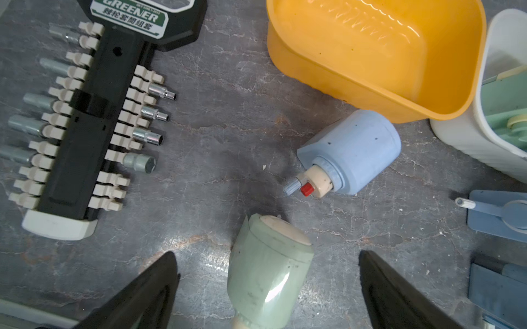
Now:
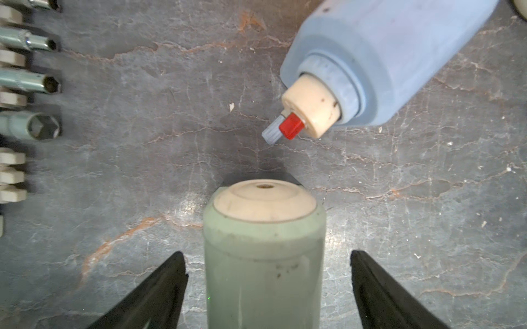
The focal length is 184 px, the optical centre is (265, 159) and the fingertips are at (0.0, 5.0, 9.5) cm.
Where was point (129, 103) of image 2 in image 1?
[201, 156]
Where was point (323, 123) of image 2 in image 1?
[324, 190]
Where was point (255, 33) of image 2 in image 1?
[284, 126]
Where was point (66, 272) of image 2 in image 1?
[127, 269]
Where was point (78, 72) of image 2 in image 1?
[175, 134]
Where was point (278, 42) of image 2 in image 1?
[297, 133]
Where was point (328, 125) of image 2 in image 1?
[326, 192]
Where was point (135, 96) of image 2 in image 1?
[206, 153]
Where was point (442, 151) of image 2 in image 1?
[396, 214]
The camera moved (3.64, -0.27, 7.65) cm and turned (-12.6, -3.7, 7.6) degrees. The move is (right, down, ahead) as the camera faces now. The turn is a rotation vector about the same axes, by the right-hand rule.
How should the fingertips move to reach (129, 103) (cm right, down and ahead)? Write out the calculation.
Match in image 1: (201, 156)
Lens distortion: small
Corrected for the turn = (201, 156) rotated by (12.6, 3.7, -7.6) degrees = (210, 123)
Shift in x = 210 − 129 = 81 px
Pixels from centre = 210 − 265 = -55 px
Depth = (focal length × move right − pixels from centre × move ahead) ÷ shift = (184 × 3.64 − (-55) × 7.65) ÷ 81 = (669.76 − (-420.75)) ÷ 81 = 1090.51 ÷ 81 = 13.5 cm
Right of the camera ≈ -10.0 cm
Down from the camera ≈ -3.9 cm
Offset = (right, down, depth) − fingertips = (-10.0, -3.9, 13.5) − (0.0, 5.0, 9.5) = (-10.0, -8.9, 4.0) cm
Between the fingers? no
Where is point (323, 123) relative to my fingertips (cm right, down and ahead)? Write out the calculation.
Match in image 1: (324, 190)
Lens distortion: small, but non-square pixels can throw off triangulation
Depth by eye ≈ 7.7 cm
Right of the camera = (x − centre x) × depth ÷ focal length = (323 − 265) × 7.7 ÷ 184 = 2.4 cm
Down from the camera = (y − centre y) × depth ÷ focal length = (123 − 159) × 7.7 ÷ 184 = -1.5 cm
Offset = (right, down, depth) − fingertips = (2.4, -1.5, 7.7) − (0.0, 5.0, 9.5) = (2.4, -6.5, -1.8) cm
Between the fingers? no
